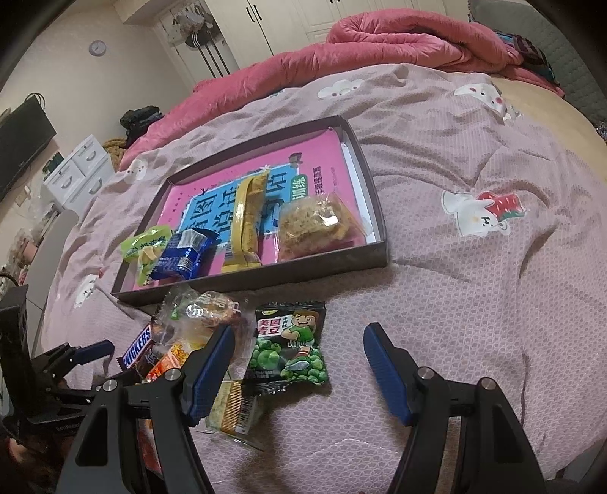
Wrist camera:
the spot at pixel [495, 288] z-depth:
4.6 in.
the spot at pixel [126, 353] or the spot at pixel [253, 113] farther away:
The spot at pixel [253, 113].
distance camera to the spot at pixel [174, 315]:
5.8 in.
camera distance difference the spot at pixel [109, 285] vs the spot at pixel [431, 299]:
5.0 in.
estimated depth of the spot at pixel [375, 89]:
12.8 in.
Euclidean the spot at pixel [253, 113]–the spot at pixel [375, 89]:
10.0 in.
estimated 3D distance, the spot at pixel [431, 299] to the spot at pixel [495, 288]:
2.0 in.
